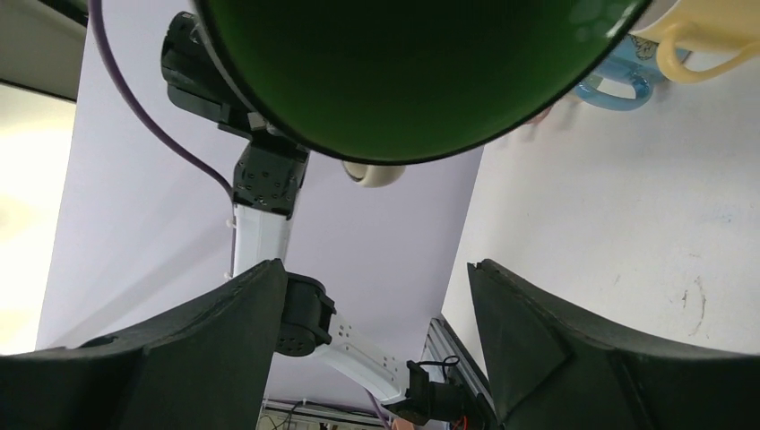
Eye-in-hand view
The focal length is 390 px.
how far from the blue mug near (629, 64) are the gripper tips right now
380 mm in a straight line.
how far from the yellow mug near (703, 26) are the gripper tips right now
307 mm in a straight line.
